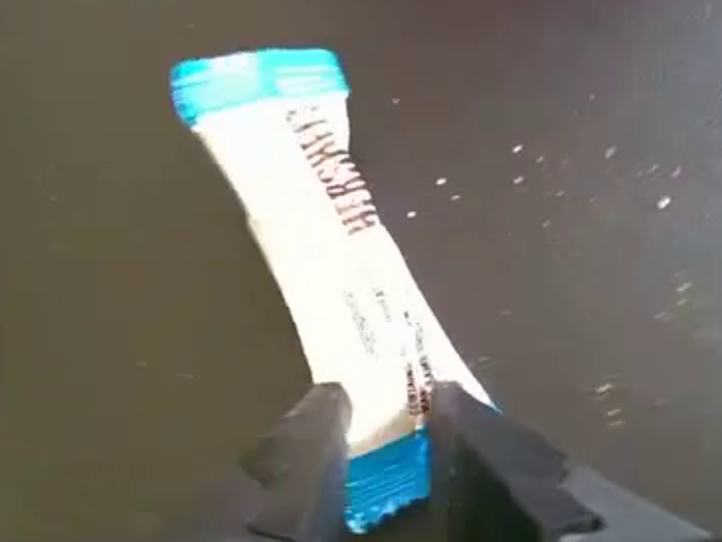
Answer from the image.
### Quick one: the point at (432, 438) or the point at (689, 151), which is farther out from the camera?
the point at (689, 151)

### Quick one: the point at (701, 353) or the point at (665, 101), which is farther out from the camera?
the point at (665, 101)

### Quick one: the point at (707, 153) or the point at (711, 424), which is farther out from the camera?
the point at (707, 153)

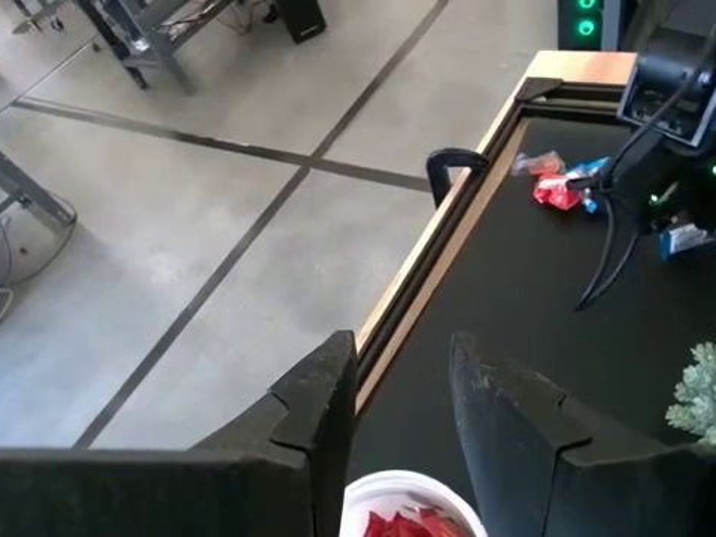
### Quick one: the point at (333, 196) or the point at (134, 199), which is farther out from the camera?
the point at (134, 199)

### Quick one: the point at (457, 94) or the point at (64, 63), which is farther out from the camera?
the point at (64, 63)

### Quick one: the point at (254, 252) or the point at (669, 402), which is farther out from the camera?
the point at (254, 252)

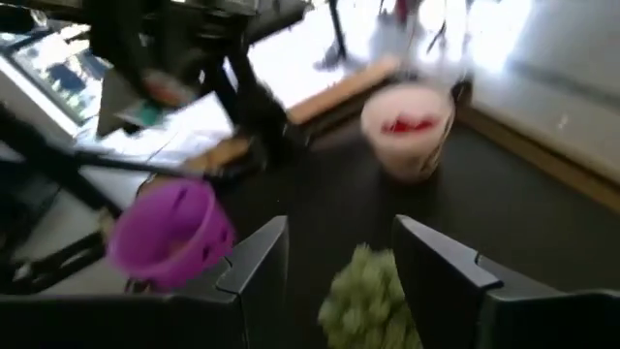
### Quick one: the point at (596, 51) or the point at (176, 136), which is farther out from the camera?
the point at (176, 136)

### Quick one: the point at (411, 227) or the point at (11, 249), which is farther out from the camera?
the point at (11, 249)

